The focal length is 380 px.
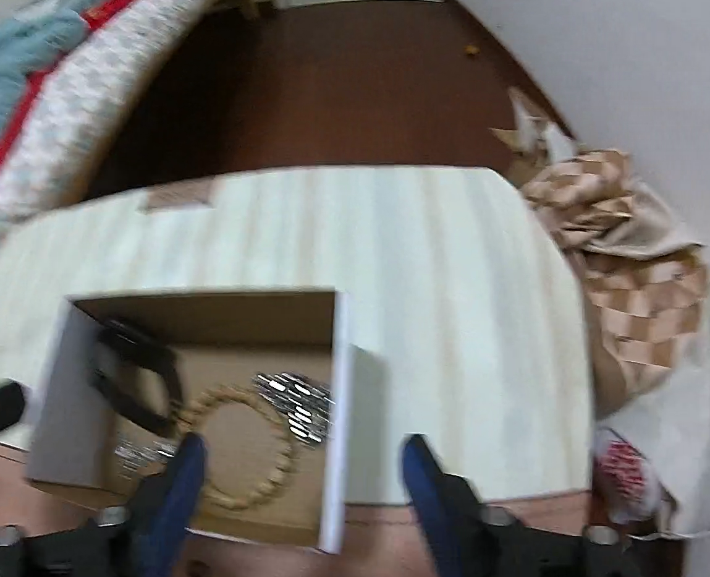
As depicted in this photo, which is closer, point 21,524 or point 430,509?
point 430,509

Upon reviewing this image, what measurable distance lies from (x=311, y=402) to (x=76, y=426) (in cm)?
15.5

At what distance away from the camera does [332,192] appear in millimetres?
302

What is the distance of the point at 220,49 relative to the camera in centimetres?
143.9

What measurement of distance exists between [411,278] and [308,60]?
1.365 metres

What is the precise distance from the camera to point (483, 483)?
19.1 centimetres

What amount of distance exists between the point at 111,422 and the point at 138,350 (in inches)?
2.35

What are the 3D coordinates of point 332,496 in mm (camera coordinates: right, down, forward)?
(-7, 80, 132)

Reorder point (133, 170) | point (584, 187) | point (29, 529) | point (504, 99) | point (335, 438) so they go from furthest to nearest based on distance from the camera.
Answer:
point (504, 99)
point (133, 170)
point (584, 187)
point (29, 529)
point (335, 438)

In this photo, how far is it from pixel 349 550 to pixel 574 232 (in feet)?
1.766

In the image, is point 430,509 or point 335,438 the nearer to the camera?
point 430,509

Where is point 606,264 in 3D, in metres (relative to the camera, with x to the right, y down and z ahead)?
(0.440, -0.057, 0.560)

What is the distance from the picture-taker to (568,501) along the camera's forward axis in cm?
18.3

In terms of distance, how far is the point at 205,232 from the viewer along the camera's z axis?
29.0cm

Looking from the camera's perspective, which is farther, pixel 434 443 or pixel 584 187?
pixel 584 187

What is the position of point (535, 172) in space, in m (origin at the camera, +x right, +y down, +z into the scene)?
(0.344, -0.227, 0.643)

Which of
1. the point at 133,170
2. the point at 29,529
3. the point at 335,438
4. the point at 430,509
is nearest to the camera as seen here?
the point at 430,509

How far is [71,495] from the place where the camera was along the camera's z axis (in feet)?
0.469

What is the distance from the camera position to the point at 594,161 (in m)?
0.525

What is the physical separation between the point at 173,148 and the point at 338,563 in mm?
1201

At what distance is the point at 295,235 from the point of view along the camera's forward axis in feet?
0.927

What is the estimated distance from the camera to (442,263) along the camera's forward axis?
0.864ft

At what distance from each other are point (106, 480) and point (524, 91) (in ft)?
4.910
